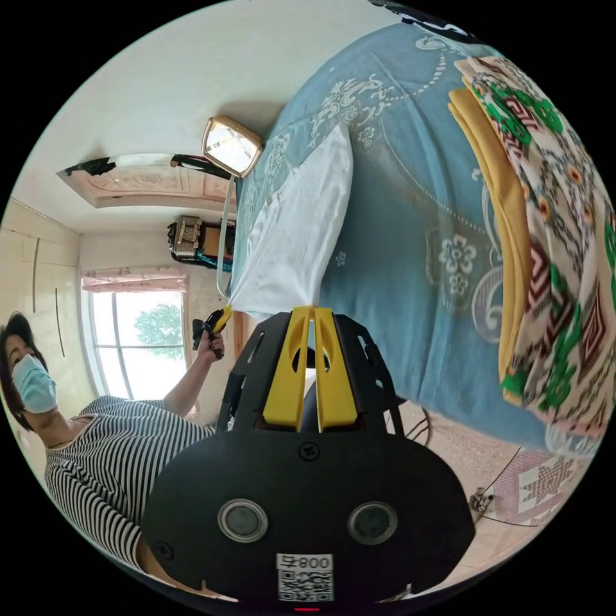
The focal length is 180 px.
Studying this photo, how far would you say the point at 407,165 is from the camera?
0.737 ft

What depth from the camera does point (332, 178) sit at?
0.365 meters

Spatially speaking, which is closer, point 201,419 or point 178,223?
point 178,223

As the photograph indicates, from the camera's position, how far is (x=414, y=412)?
91.0 cm

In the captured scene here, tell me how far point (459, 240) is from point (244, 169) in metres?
1.680

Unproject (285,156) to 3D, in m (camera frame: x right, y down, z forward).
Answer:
(-0.115, -0.732, 0.642)

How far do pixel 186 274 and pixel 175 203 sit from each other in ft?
5.749

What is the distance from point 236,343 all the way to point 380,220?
450.9 cm

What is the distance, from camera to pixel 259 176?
0.963m

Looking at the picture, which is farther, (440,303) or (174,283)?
(174,283)

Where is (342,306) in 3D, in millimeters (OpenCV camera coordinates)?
(66, -17, 373)

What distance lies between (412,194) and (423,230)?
0.071 meters

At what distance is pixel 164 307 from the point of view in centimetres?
344.1

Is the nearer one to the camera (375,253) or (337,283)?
(375,253)

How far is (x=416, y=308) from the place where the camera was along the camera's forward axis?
238 millimetres

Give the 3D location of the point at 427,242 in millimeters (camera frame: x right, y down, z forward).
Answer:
(172, -105, 221)

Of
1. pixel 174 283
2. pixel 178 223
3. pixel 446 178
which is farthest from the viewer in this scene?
pixel 174 283

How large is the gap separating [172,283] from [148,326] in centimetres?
128.9

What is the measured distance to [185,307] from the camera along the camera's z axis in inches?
139.30

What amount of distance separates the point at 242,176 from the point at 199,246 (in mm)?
2084

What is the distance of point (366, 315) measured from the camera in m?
0.319

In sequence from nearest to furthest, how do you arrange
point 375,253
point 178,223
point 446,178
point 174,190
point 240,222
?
point 446,178, point 375,253, point 240,222, point 174,190, point 178,223

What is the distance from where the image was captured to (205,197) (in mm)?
2199
